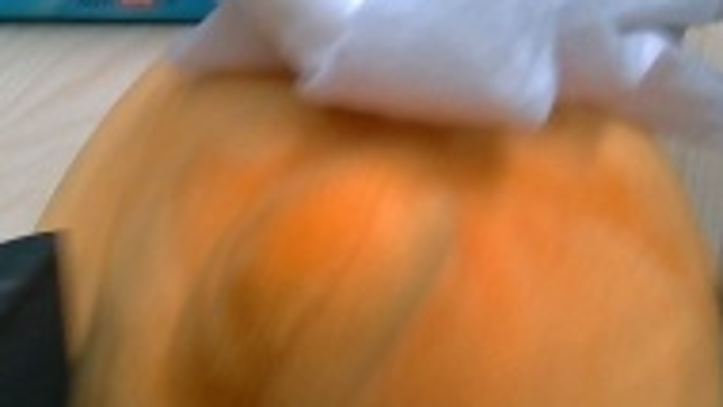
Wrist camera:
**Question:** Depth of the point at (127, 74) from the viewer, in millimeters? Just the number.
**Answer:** 285

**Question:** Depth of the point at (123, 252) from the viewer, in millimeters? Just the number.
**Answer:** 85

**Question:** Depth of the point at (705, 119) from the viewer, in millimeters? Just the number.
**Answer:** 103

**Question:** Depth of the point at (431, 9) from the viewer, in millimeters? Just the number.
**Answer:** 73

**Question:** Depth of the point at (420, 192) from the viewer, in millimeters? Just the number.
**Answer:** 80

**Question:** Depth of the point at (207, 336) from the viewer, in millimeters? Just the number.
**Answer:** 82

